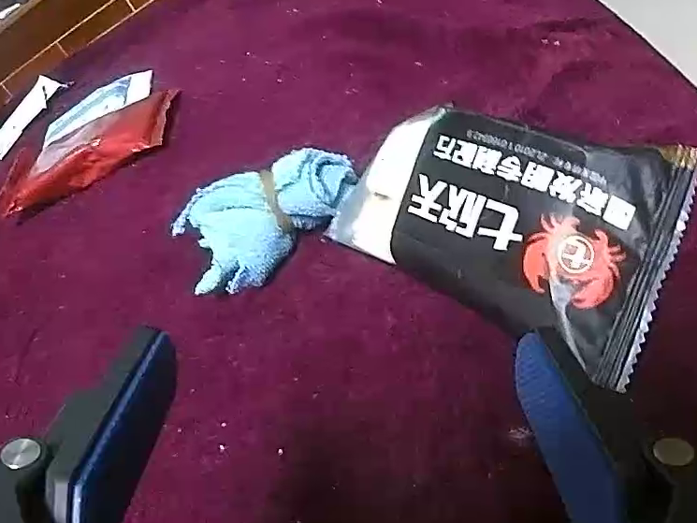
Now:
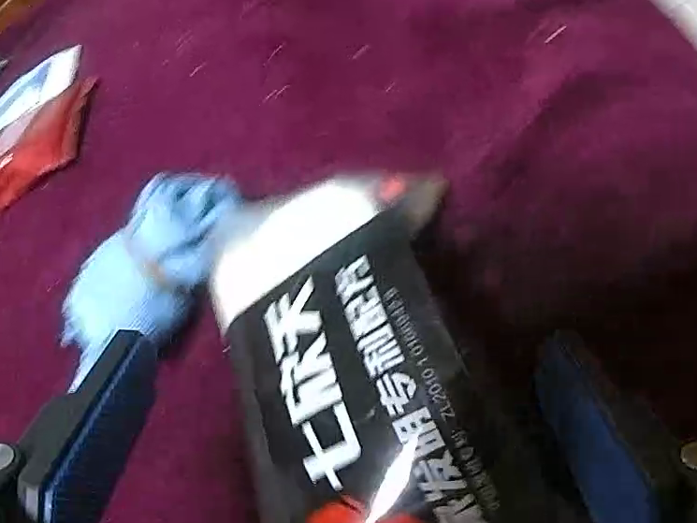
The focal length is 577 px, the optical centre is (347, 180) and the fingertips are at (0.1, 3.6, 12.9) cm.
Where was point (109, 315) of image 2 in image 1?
[230, 233]
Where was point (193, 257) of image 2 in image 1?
[306, 192]
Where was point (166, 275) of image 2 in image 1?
[283, 205]
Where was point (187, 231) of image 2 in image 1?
[301, 173]
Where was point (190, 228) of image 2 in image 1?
[303, 171]
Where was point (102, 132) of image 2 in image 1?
[188, 127]
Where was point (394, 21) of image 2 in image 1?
[446, 43]
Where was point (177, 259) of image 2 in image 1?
[293, 192]
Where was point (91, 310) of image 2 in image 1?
[213, 224]
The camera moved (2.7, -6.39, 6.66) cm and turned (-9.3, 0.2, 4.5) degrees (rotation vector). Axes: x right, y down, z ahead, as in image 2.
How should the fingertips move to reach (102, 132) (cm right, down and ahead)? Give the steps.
Match in image 1: (188, 127)
Lens distortion: large, but it has little effect on this depth
With the camera's turn undone = (188, 127) rotated by (9.3, -0.2, -4.5) degrees = (174, 44)
Shift in y = 44 − 132 = -88 px
Pixels from centre = 44 − 180 = -136 px
Depth = (focal length × move down − pixels from centre × move ahead) / shift = (577 × (-6.39) − (-136) × 6.66) / (-88) = (-3687.03 − (-905.76)) / (-88) = -2781.27 / (-88) = 31.6 cm
Right of the camera ≈ -14.4 cm
Down from the camera ≈ -2.8 cm
Offset = (right, down, depth) − fingertips = (-14.4, -2.8, 31.6) − (0.1, 3.6, 12.9) = (-14.5, -6.4, 18.7) cm
Between the fingers? no
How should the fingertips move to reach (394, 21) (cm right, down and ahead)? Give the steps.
Match in image 1: (446, 43)
Lens distortion: small
With the camera's turn undone = (446, 43) rotated by (9.3, -0.2, -4.5) degrees = (434, -69)
Shift in y = -69 − 21 = -90 px
Pixels from centre = -69 − 180 = -249 px
Depth = (focal length × move down − pixels from centre × move ahead) / shift = (577 × (-6.39) − (-249) × 6.66) / (-90) = (-3687.03 − (-1658.34)) / (-90) = -2028.69 / (-90) = 22.5 cm
Right of the camera ≈ 1.9 cm
Down from the camera ≈ -6.4 cm
Offset = (right, down, depth) − fingertips = (1.9, -6.4, 22.5) − (0.1, 3.6, 12.9) = (1.8, -10.0, 9.6) cm
Between the fingers? no
